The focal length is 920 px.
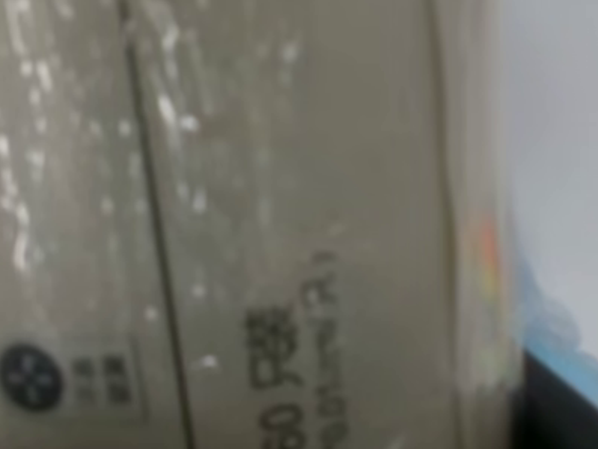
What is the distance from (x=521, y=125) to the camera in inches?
14.87

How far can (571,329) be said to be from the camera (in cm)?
35.6

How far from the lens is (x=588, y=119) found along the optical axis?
0.381 m

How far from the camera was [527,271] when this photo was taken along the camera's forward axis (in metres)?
0.361

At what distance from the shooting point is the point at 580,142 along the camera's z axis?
37.9 centimetres

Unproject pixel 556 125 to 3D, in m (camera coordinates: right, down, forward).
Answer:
(0.105, -0.040, 0.379)

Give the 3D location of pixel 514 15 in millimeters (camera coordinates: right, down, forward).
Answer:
(91, -88, 392)

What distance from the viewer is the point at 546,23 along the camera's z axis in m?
0.392

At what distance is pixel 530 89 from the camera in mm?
383

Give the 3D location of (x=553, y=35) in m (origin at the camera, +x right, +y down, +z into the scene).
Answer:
(0.107, -0.080, 0.391)

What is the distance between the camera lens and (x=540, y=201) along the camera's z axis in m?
0.369

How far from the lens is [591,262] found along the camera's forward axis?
36.4cm
